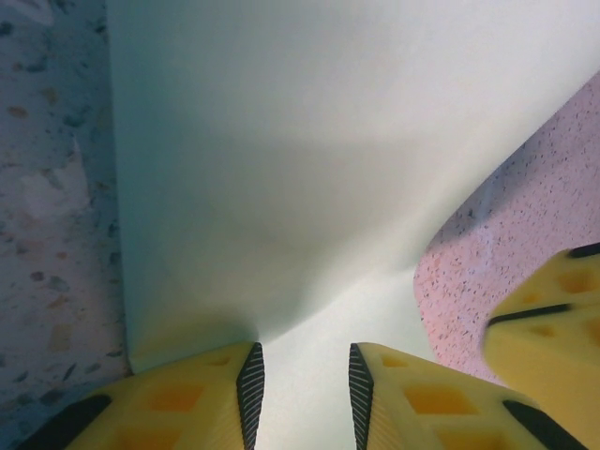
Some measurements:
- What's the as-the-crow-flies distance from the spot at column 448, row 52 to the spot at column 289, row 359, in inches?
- ~4.2 inches
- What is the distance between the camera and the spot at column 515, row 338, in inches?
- Looks like 3.8 inches.
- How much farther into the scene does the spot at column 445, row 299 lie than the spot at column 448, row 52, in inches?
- It's 1.7 inches farther away.
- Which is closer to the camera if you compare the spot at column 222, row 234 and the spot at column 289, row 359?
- It's the spot at column 222, row 234.
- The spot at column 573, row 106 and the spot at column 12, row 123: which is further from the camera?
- That's the spot at column 573, row 106.
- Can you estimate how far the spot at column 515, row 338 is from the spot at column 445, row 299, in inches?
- ~2.4 inches
